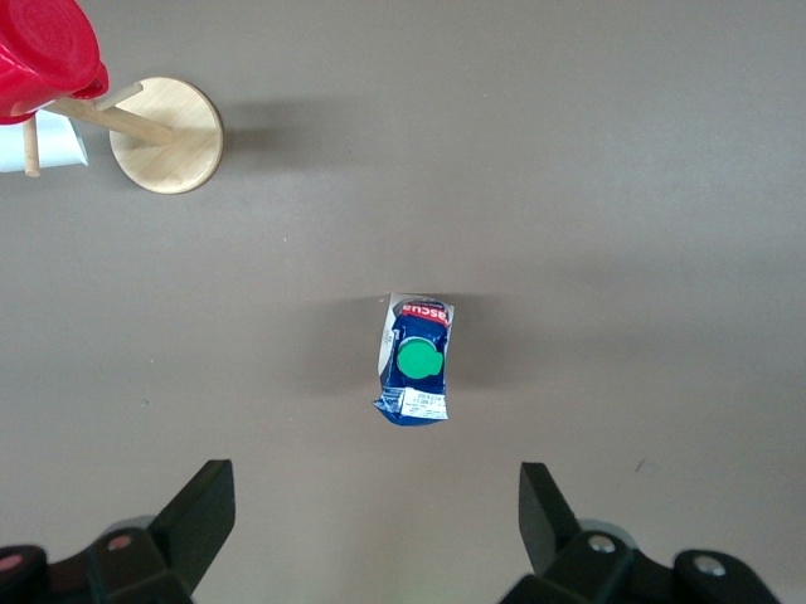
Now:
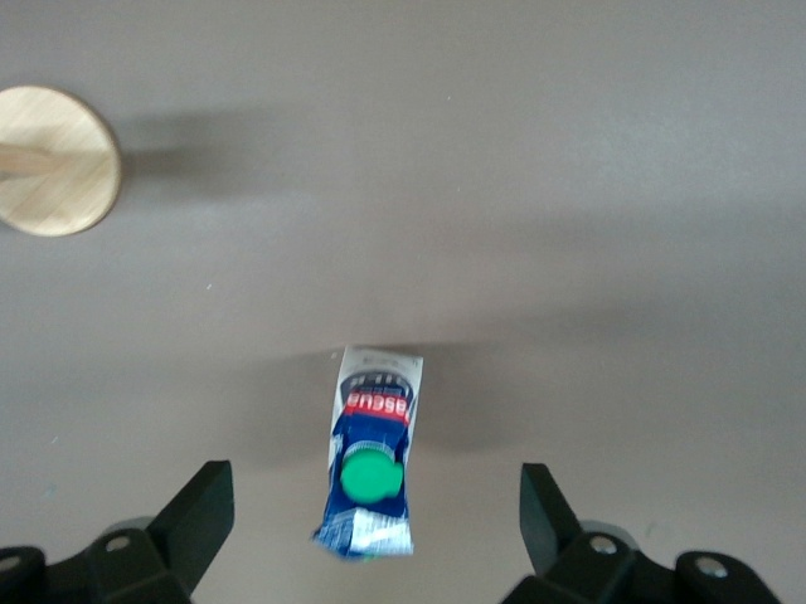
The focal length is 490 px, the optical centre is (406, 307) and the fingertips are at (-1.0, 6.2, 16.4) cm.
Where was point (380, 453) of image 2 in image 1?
[426, 343]
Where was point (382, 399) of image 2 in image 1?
[428, 309]
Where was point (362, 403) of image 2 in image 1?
[413, 309]
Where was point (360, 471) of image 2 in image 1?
[411, 354]
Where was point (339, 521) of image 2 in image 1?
[394, 393]
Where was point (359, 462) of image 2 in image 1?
[411, 348]
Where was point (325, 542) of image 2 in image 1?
[383, 406]
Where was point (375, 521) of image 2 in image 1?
[420, 397]
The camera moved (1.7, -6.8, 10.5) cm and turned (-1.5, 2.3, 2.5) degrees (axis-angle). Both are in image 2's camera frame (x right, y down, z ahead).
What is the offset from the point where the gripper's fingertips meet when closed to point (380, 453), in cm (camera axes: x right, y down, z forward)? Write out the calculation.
In image 1: (426, 343)
Lens distortion: small
Without the rotation = (426, 343) rotated by (1.5, -2.3, -2.5) degrees = (408, 330)
Shift in y = 330 - 453 = -123 px
Pixels from centre = 330 - 307 = 23 px
Depth = (focal length × move down - pixels from centre × move ahead) / shift = (490 × (-6.8) - 23 × 10.5) / (-123) = (-3332 - 241.5) / (-123) = -3573.5 / (-123) = 29.1 cm
Right of the camera = (x - centre x) × depth / focal length = (380 - 406) × 29.1 / 490 = -1.5 cm
Down from the camera = (y - centre y) × depth / focal length = (453 - 307) × 29.1 / 490 = 8.7 cm
Offset = (right, down, depth) - fingertips = (-1.5, 8.7, 29.1) - (-1.0, 6.2, 16.4) = (-0.5, 2.5, 12.7) cm
If I closed now, would that point be between the fingertips? no
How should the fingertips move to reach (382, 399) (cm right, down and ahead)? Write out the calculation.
In image 1: (428, 309)
Lens distortion: small
Without the rotation = (428, 309) rotated by (1.5, -2.3, -2.5) degrees = (408, 296)
Shift in y = 296 - 399 = -103 px
Pixels from centre = 296 - 307 = -11 px
Depth = (focal length × move down - pixels from centre × move ahead) / shift = (490 × (-6.8) - (-11) × 10.5) / (-103) = (-3332 - (-115.5)) / (-103) = -3216.5 / (-103) = 31.2 cm
Right of the camera = (x - centre x) × depth / focal length = (382 - 406) × 31.2 / 490 = -1.5 cm
Down from the camera = (y - centre y) × depth / focal length = (399 - 307) × 31.2 / 490 = 5.9 cm
Offset = (right, down, depth) - fingertips = (-1.5, 5.9, 31.2) - (-1.0, 6.2, 16.4) = (-0.5, -0.3, 14.8) cm
If I closed now, would that point be between the fingertips? no
